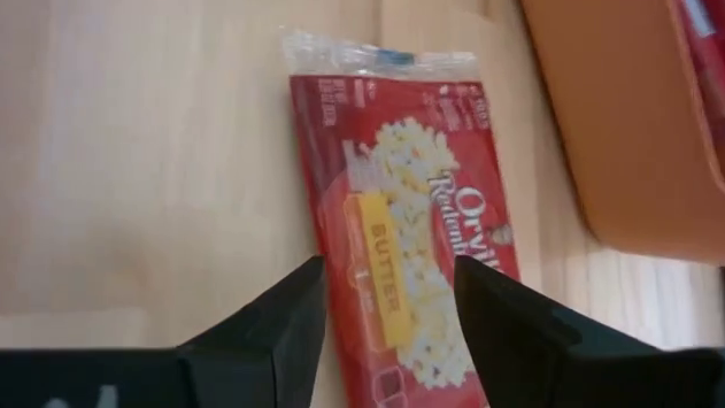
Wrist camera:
1. Report the point-to-point distance between the surface at (32, 340) and the surface at (542, 167). I need it in centimeters.
Roughly 24.6 cm.
2. Please report the distance between the lens and the surface at (87, 185). I need it in centimeters.
Roughly 11.1 cm.
3. depth from camera for the surface at (136, 306)
I need it in centimeters.
Roughly 11.4 cm.
4. How far does the surface at (542, 167) lie from the point of view of this shot? I need it in centimeters.
Roughly 22.8 cm.
